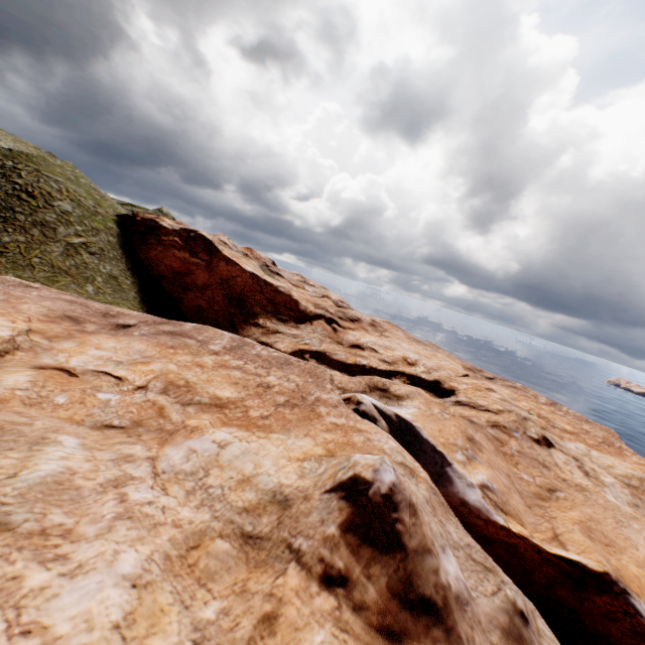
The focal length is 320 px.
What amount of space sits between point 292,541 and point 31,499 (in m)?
7.48

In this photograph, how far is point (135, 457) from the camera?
12086mm

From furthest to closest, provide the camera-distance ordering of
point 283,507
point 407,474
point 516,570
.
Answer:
point 516,570
point 407,474
point 283,507

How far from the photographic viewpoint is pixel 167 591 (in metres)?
8.20

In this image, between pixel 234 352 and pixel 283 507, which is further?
pixel 234 352

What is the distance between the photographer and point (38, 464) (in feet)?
32.7

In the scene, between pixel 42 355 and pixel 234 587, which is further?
pixel 42 355

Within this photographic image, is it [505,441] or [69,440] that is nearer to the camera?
[69,440]

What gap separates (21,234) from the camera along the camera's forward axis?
26609mm

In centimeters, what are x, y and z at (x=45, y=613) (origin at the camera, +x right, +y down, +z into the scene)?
(-567, 596, 661)

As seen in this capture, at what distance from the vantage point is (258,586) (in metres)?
9.05

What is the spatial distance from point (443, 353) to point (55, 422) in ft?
164

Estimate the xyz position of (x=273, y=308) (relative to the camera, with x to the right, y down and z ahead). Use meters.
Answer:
(-5.84, -1.62, 38.50)

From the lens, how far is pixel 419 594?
9.59 m

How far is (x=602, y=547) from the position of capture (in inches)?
708

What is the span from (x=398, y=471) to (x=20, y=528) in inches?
457

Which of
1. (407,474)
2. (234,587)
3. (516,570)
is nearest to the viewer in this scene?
(234,587)

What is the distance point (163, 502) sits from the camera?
35.2 feet

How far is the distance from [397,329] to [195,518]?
44459 millimetres

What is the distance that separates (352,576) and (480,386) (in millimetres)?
28581

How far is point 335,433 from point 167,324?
14310 mm

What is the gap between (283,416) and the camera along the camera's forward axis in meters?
17.0

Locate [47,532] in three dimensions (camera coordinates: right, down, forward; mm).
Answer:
(-7052, 5396, 8281)
